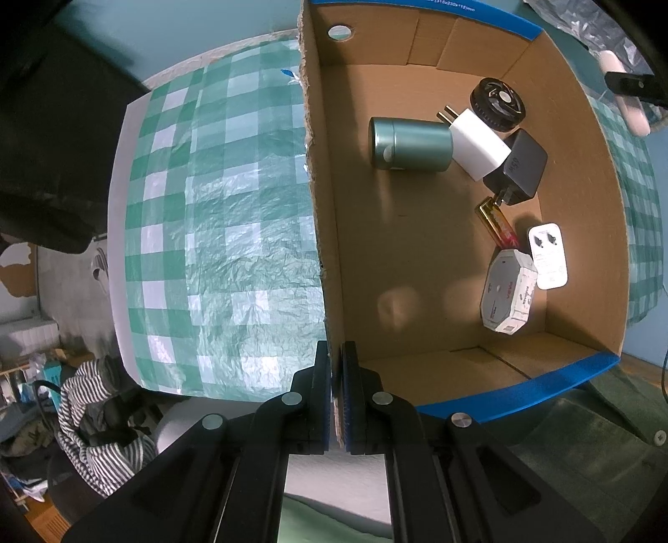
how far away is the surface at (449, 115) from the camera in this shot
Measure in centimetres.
19.6 centimetres
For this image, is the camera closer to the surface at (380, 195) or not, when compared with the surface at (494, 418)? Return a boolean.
false
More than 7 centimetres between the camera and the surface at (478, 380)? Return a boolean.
true
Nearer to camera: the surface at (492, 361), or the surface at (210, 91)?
the surface at (492, 361)
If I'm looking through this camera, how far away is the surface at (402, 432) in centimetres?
6.1 centimetres
